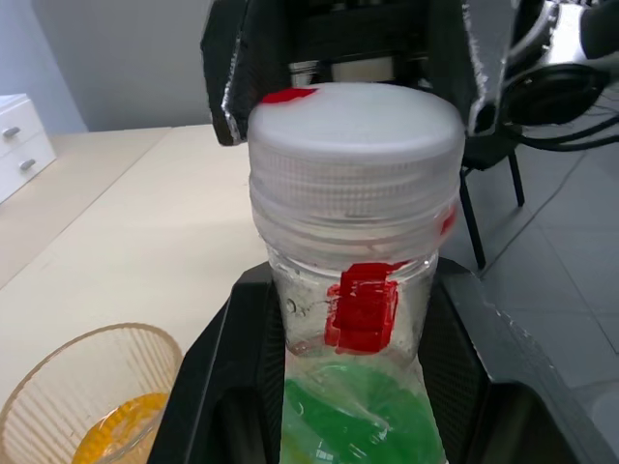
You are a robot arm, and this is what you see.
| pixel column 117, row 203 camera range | 46.9 cm |
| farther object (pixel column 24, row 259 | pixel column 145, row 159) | Pixel column 145, row 159 |
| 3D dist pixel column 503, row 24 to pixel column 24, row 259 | 46.7 cm |
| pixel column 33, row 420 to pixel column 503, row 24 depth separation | 9.7 cm |
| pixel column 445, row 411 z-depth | 6.8 cm |
